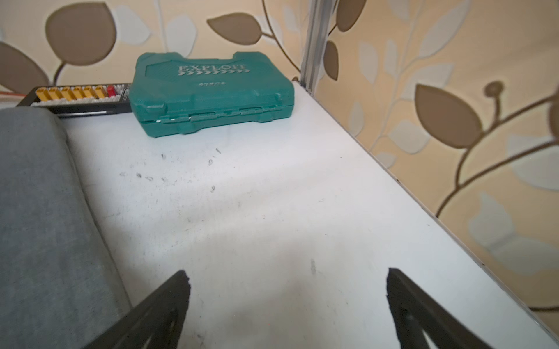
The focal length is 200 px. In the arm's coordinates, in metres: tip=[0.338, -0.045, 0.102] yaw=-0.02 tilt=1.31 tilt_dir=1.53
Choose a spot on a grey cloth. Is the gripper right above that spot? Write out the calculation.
Grey cloth: at (63, 293)
Where the gripper would land: (270, 336)
Gap right in the image ≈ -0.155 m
Gap up in the image ≈ 0.013 m
Image right, in the arm's axes = (cos(yaw), sin(yaw)) = (cos(-0.02), sin(-0.02)) = (1.000, -0.020)
Image up, in the arm's axes = (-sin(yaw), cos(yaw)) = (0.020, 1.000)
Move = gap right * image right + gap up * image up = -0.155 * (1.000, -0.020) + 0.013 * (0.020, 1.000) = (-0.155, 0.016) m
Goal = tip + move = (0.338, -0.045) + (-0.155, 0.016) = (0.183, -0.029) m
Distance to move = sqrt((-0.155)^2 + 0.016^2) = 0.156 m
Lined up (within 0.02 m)? 0.156 >= 0.02, so no
